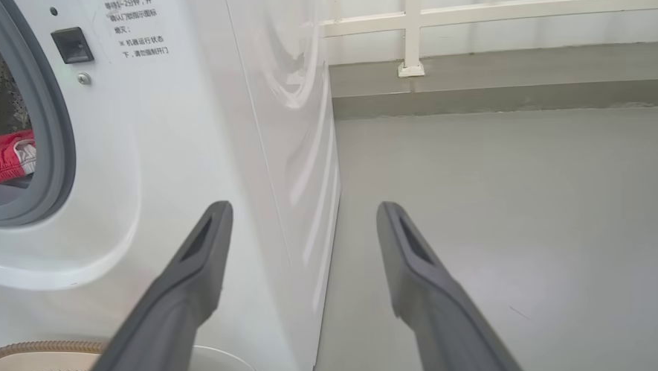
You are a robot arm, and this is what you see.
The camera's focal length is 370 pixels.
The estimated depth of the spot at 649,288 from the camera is 58.1 cm.
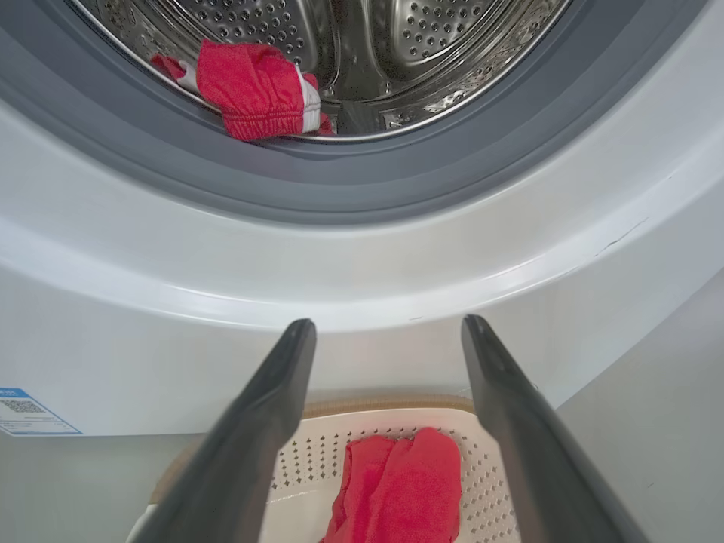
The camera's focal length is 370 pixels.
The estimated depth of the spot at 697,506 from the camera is 42.6 cm.
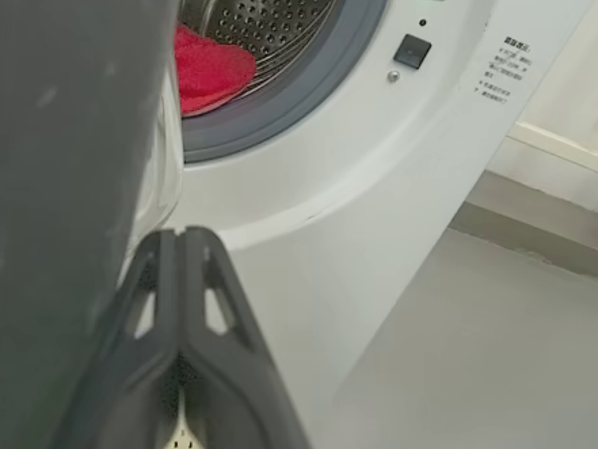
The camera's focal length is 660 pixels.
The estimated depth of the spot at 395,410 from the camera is 95.7 cm.
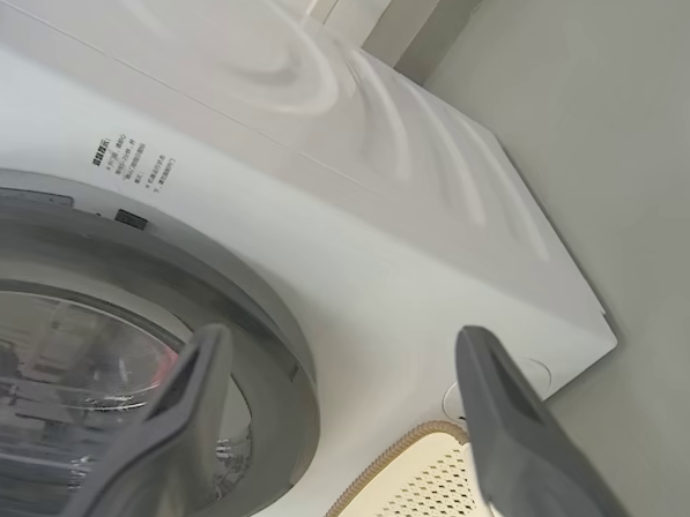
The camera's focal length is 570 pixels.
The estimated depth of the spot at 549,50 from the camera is 91.3 cm.
